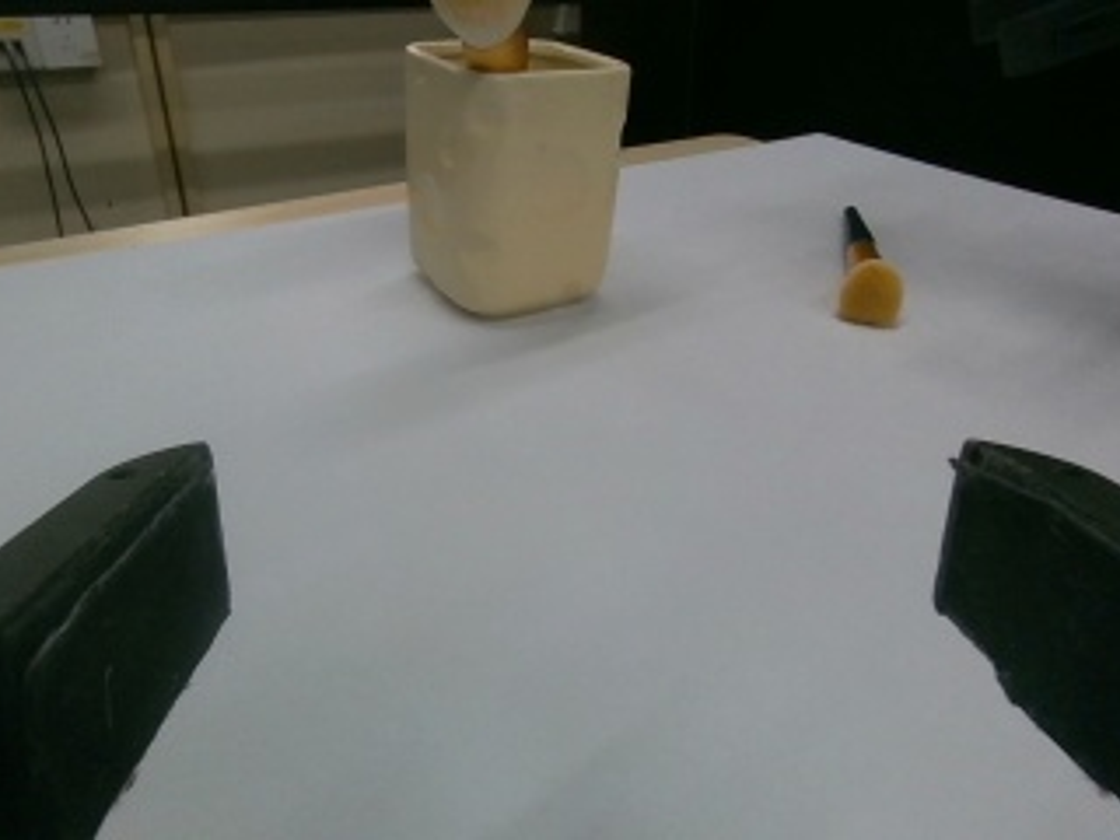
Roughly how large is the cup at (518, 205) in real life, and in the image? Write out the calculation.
Actual size ~ 10.4 cm
Opposite edges: (518, 71), (518, 313)
Size in pixels = 313 - 71 = 242 px
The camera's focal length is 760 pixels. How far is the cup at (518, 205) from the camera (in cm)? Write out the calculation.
Distance = focal length * actual size / size in pixels = 760 * 10.4 / 242 = 32.7 cm
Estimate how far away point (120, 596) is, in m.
0.069
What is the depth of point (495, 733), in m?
0.181
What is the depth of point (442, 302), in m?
0.373
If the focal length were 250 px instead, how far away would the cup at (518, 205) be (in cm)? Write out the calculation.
Distance = focal length * actual size / size in pixels = 250 * 10.4 / 242 = 10.7 cm
